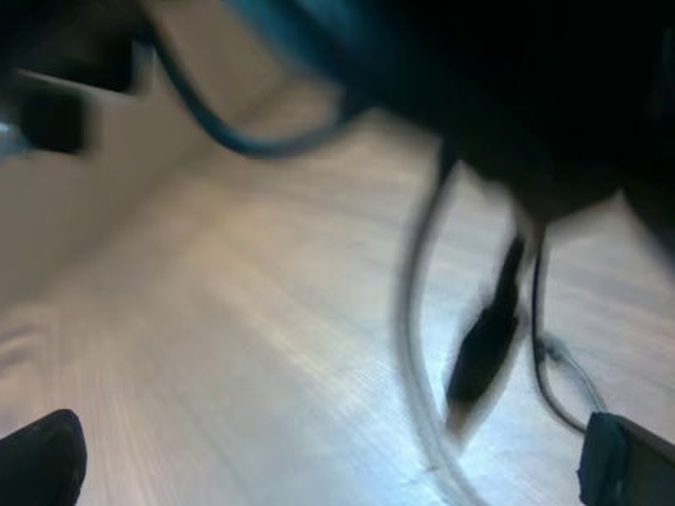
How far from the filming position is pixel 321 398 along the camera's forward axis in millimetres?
361

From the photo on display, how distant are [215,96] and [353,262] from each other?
1.819 ft

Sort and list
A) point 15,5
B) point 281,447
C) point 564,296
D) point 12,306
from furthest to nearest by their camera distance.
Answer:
point 12,306 → point 281,447 → point 564,296 → point 15,5

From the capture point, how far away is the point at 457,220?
1.389 feet

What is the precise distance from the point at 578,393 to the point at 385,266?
0.608ft

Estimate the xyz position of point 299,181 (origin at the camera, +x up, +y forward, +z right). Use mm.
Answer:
(83, 616, -44)

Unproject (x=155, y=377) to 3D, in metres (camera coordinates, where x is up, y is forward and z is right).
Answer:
(-0.111, 0.478, -0.163)

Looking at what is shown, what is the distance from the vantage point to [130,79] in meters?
0.173

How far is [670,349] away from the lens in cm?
26.7

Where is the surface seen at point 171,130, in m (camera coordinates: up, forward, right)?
(0.198, 0.859, -0.268)

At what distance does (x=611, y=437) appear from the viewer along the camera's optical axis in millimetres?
88

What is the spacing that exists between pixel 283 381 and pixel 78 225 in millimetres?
584

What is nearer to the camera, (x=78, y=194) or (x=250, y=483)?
(x=250, y=483)

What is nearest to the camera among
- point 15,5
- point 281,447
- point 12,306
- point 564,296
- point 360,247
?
point 15,5

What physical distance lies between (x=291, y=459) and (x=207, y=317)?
0.205 metres

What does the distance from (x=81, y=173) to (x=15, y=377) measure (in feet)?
1.067

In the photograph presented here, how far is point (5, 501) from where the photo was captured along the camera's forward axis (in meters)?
0.074

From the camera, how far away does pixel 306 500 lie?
12.23 inches

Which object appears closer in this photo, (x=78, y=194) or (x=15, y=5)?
(x=15, y=5)

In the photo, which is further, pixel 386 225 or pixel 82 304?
pixel 82 304

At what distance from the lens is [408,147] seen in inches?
21.51

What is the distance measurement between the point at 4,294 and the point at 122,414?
46.9 centimetres

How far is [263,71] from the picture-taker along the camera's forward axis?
0.912m
